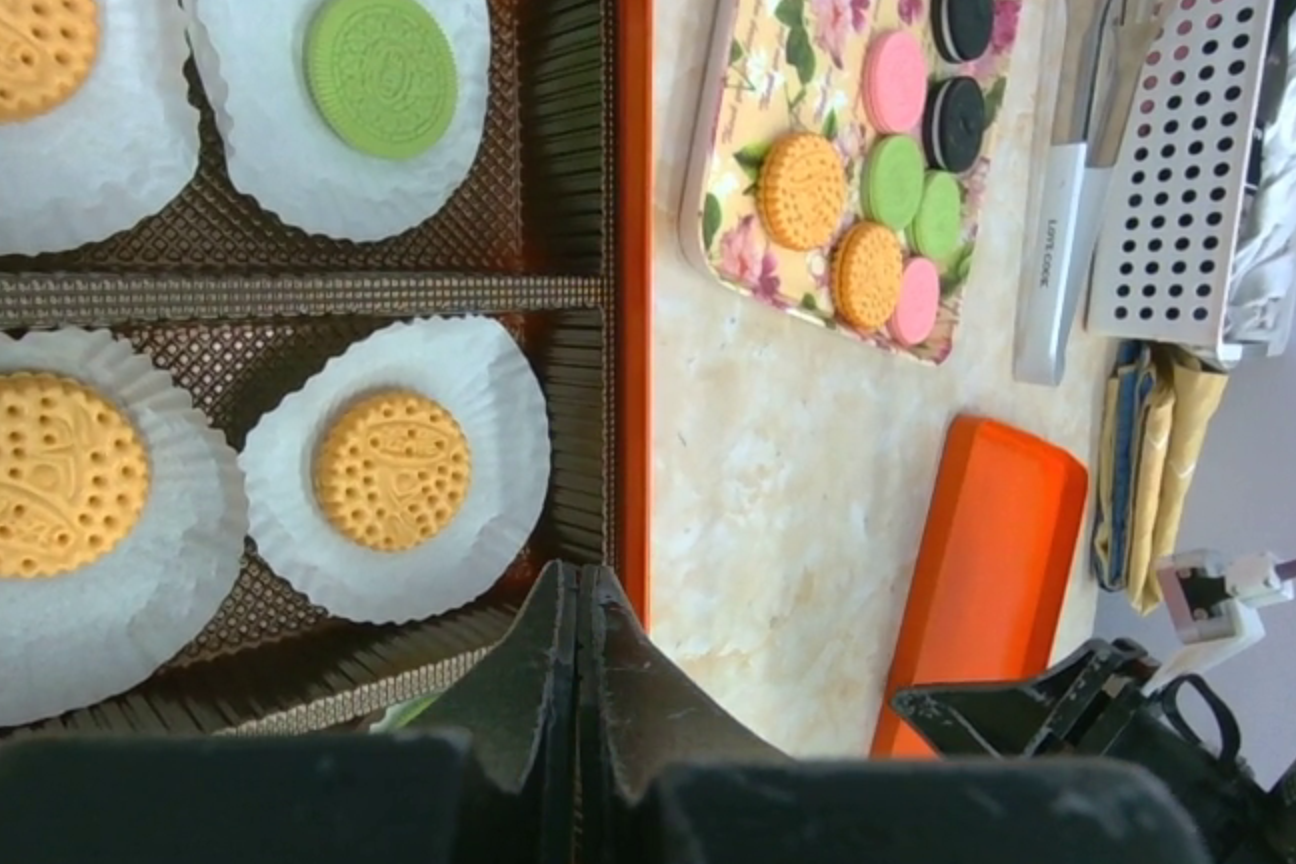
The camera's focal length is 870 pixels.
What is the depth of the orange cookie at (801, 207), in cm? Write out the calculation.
Actual size ≈ 4.7 cm
Endpoints: (801, 133), (801, 249)
Size in the image = 249 - 133 = 116 px
Distance from the camera = focal length * actual size / size in the image = 870 * 4.7 / 116 = 35.2 cm
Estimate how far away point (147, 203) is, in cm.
20.6
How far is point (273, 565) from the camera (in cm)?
23.7
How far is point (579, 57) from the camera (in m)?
0.254
